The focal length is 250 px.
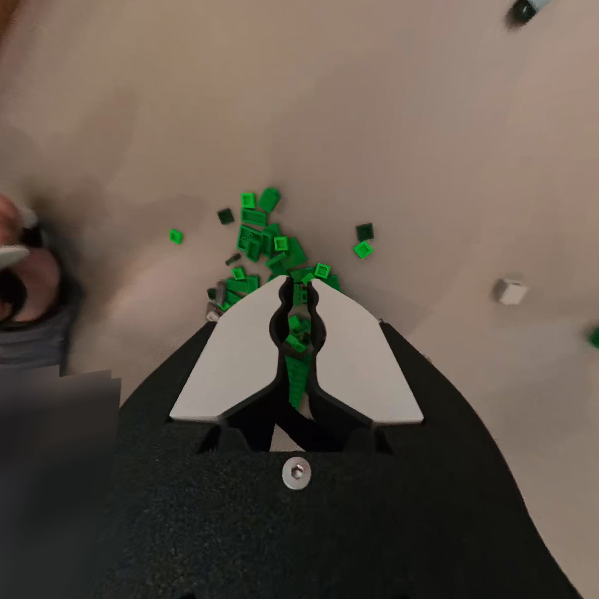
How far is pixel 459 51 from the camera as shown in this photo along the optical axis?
0.10 m

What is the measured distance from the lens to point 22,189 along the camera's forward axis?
0.19m

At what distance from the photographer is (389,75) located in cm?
10.6

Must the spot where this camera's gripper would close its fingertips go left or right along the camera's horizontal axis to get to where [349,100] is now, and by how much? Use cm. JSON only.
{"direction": "right", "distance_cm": 2.2}

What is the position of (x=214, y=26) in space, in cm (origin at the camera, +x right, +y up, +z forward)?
(-3.8, 12.4, 11.4)

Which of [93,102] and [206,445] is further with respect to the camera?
[93,102]

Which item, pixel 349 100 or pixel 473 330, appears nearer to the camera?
pixel 349 100

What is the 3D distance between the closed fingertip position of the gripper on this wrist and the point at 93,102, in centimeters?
15.9

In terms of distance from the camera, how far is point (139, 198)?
16.8 centimetres

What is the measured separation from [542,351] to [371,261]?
0.359 feet

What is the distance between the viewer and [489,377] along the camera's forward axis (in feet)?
0.52

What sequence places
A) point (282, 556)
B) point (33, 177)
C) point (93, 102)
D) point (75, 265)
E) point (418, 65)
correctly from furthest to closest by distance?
point (75, 265) → point (33, 177) → point (93, 102) → point (418, 65) → point (282, 556)

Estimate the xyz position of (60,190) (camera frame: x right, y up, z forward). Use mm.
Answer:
(-175, 80, 183)

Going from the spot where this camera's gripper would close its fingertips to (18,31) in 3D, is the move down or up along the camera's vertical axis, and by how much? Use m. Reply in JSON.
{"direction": "up", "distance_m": 0.138}

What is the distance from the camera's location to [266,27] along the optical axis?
10.9 centimetres

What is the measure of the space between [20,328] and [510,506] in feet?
1.02

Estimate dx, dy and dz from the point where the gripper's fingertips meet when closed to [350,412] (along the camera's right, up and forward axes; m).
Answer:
(0.013, -0.039, -0.079)

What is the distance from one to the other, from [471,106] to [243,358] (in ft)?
0.44

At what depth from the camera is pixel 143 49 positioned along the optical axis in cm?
12.6

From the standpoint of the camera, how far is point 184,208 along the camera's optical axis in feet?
0.53

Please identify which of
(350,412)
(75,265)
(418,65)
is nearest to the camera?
(350,412)

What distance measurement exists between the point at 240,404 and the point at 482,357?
0.513ft

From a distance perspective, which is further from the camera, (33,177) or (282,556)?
(33,177)

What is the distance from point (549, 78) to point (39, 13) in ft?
0.79

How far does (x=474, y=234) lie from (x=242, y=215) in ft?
0.41

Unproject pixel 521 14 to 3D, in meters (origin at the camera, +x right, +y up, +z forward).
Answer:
(0.077, 0.098, 0.087)

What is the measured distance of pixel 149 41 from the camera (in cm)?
12.4
